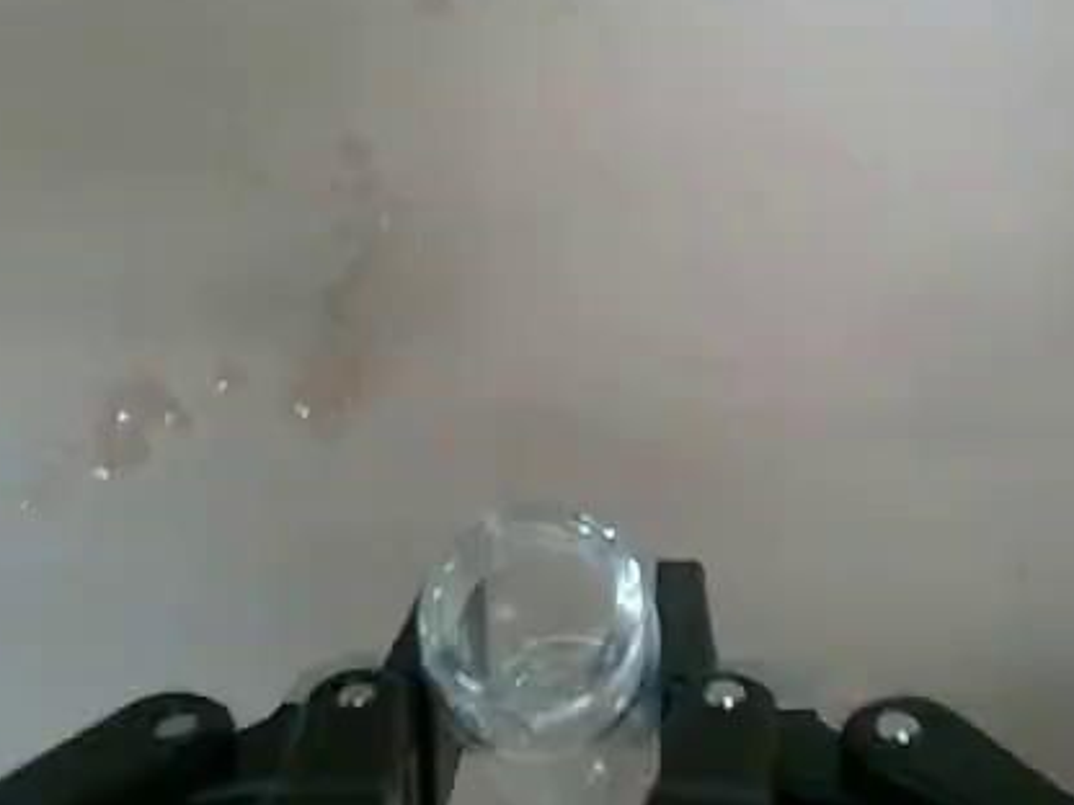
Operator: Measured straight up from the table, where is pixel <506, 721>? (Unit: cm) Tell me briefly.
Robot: Measured up from the table, pixel <506, 721> is at 16.5 cm.
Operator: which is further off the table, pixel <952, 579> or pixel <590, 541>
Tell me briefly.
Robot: Of pixel <952, 579> and pixel <590, 541>, pixel <590, 541> is higher.
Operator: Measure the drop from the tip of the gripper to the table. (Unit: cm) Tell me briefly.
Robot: The tool tip's height over the table is 12.9 cm.
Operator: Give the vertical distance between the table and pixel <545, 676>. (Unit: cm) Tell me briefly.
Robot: Pixel <545, 676> is 16.2 cm above the table.
